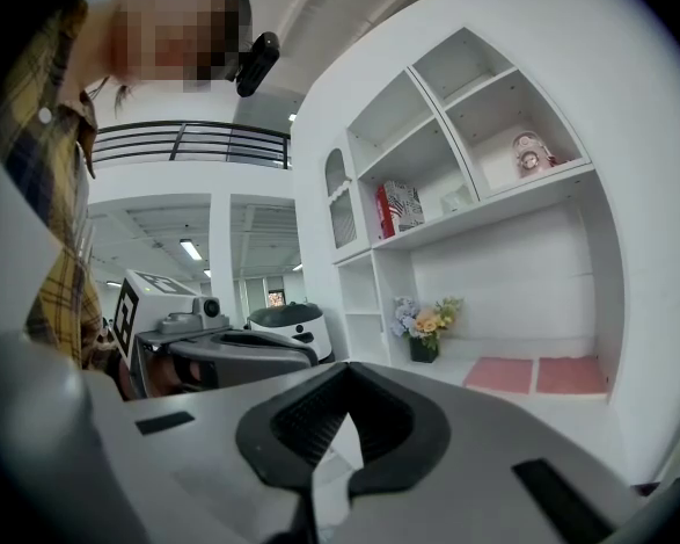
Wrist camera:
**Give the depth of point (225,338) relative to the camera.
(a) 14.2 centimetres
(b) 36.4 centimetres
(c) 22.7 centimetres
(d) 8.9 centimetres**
(a) 14.2 centimetres

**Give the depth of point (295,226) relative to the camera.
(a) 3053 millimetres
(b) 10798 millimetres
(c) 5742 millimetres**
(a) 3053 millimetres

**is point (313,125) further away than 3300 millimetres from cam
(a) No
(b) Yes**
(a) No

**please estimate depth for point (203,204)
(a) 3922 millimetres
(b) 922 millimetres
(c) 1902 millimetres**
(c) 1902 millimetres

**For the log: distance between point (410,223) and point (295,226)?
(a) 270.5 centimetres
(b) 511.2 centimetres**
(a) 270.5 centimetres

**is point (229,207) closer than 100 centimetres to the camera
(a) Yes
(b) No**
(b) No

